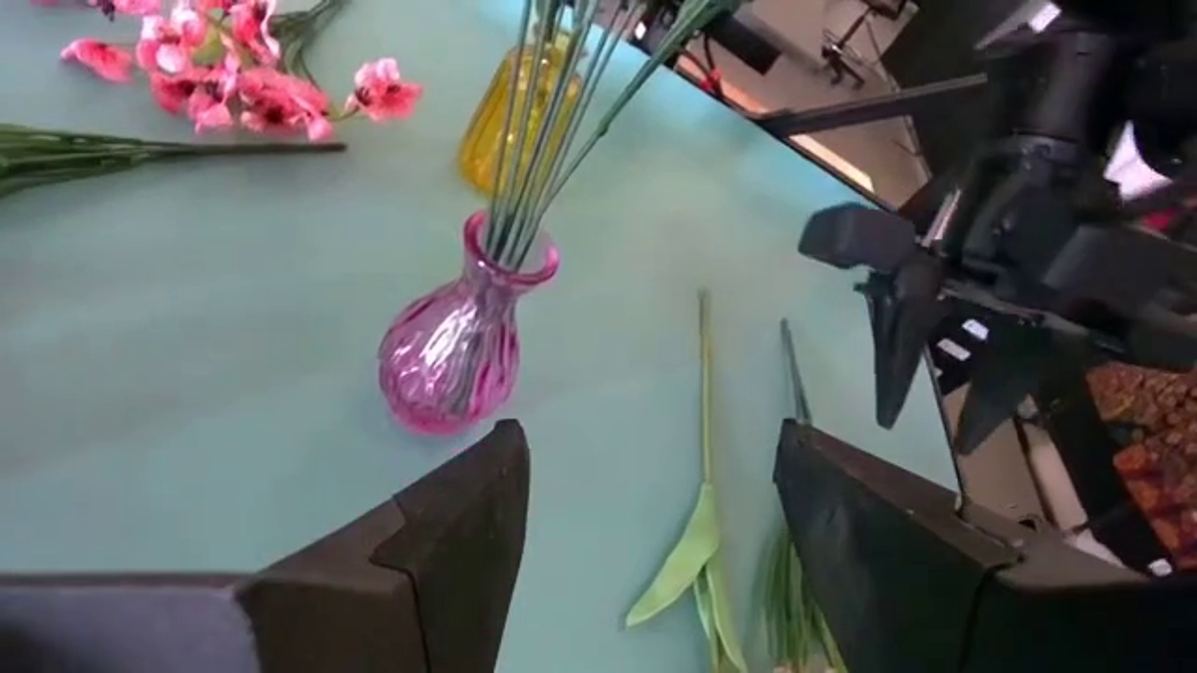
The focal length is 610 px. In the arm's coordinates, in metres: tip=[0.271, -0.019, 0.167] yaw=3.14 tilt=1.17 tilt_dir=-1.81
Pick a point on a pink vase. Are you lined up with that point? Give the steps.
Pink vase: at (455, 346)
Spot straight below the gripper: below the image
Gap right in the image ≈ -0.022 m
Gap up in the image ≈ 0.102 m
Image right, in the arm's axes = (cos(yaw), sin(yaw)) = (cos(3.14), sin(3.14)) = (-1.000, 0.002)
Image up, in the arm's axes = (-sin(yaw), cos(yaw)) = (-0.002, -1.000)
Move = gap right × image right + gap up × image up = -0.022 × (-1.000, 0.002) + 0.102 × (-0.002, -1.000) = (0.022, -0.102) m
Target = tip + move = (0.271, -0.019) + (0.022, -0.102) = (0.293, -0.121) m
Length of the move = √(0.022² + (-0.102)²) = 0.104 m
Lined up (within 0.02 m)? 0.104 ≥ 0.02, so no
